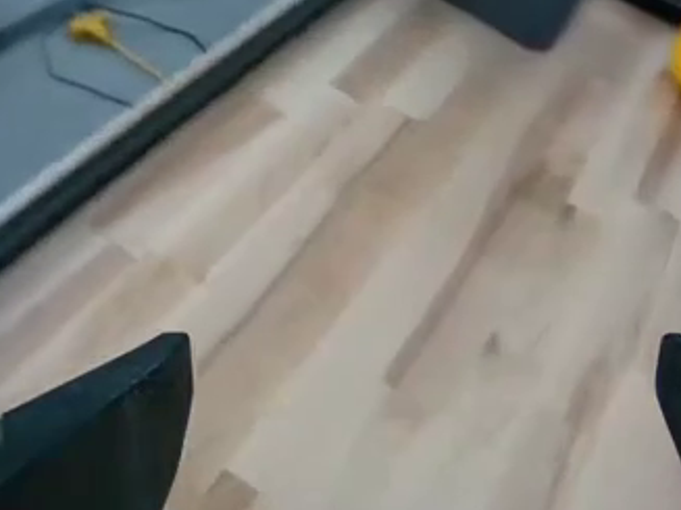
Input: Please tell me the depth of the spot at [400, 400] as seen from the camera.
Output: Seen from the camera, the spot at [400, 400] lies at a depth of 415 mm.
Input: i need the depth for the spot at [65, 132]
Output: The spot at [65, 132] is at a depth of 1588 mm.
Input: Quick one: the spot at [157, 32] or the spot at [430, 361], which is farther out from the camera?
Output: Of the two, the spot at [430, 361] and the spot at [157, 32], the farther is the spot at [157, 32].
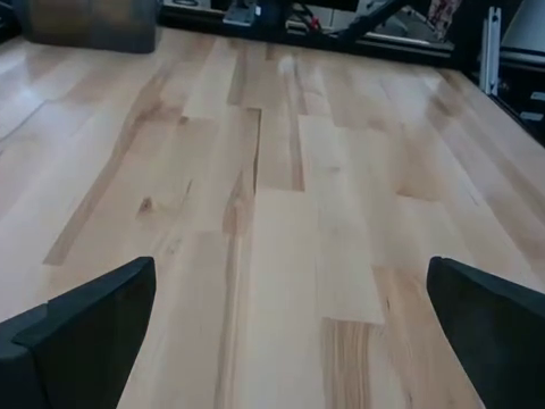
Input: Please tell me the depth of the spot at [517, 74] as seen from the camera.
Output: Seen from the camera, the spot at [517, 74] lies at a depth of 704 mm.
Input: i need the depth for the spot at [535, 230]
Output: The spot at [535, 230] is at a depth of 335 mm.
Input: Quick one: the spot at [25, 93] or the spot at [533, 298], which is farther out from the camera?
Output: Of the two, the spot at [533, 298] and the spot at [25, 93], the farther is the spot at [25, 93].
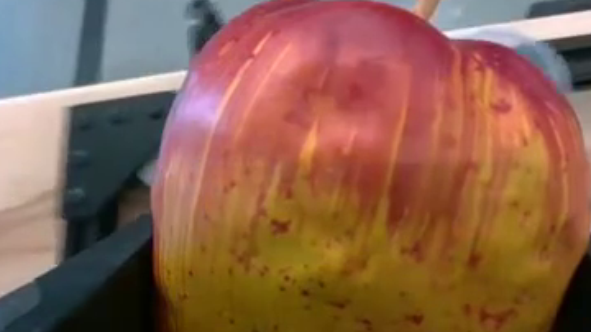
Input: Please tell me the depth of the spot at [143, 308] as seen from the camera.
Output: Seen from the camera, the spot at [143, 308] lies at a depth of 90 mm.
Input: i need the depth for the spot at [412, 81]
Output: The spot at [412, 81] is at a depth of 69 mm.
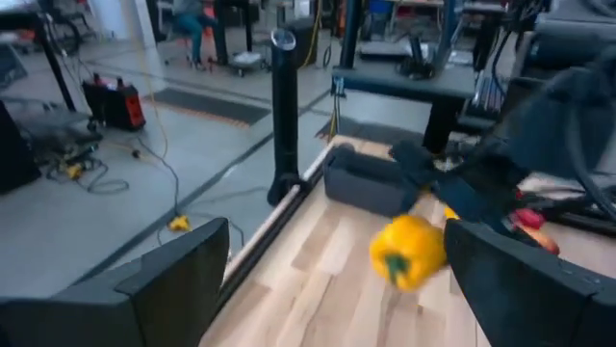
Input: Please tell me the depth of the spot at [88, 179] as seen from the camera.
Output: Seen from the camera, the spot at [88, 179] lies at a depth of 2129 mm.
Input: i need the depth for the spot at [37, 16]
Output: The spot at [37, 16] is at a depth of 2191 mm.
